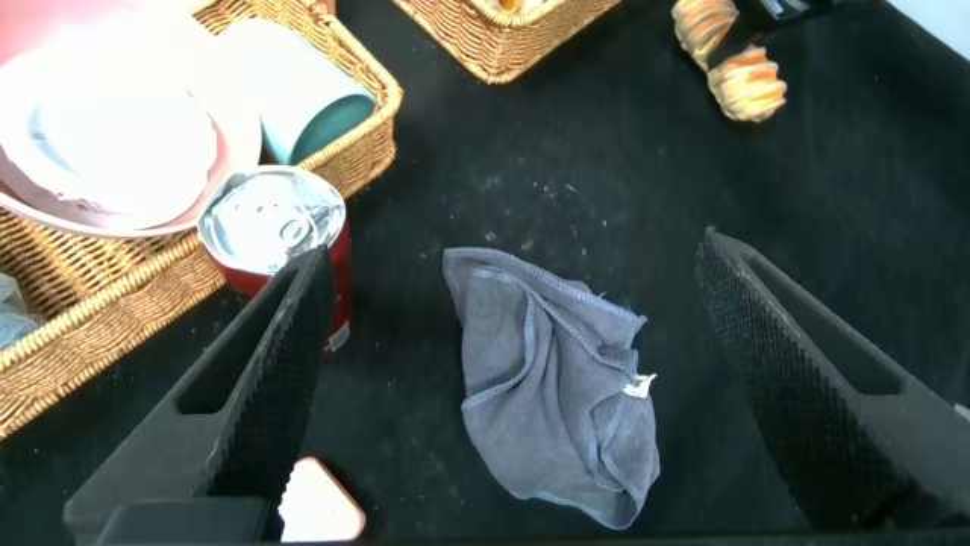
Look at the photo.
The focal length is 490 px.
[request] Confirm or deny: the limp grey terry cloth is wider than 60 millimetres. Answer yes or no.
[reply] Yes.
[request] I need to know which of the tall red can and the limp grey terry cloth is farther from the camera.
[reply] The limp grey terry cloth.
[request] Taking depth into account, what's the distance between the limp grey terry cloth seen at (561, 429) and the tall red can seen at (275, 214)? Roughly is fine.
[reply] 208 millimetres.
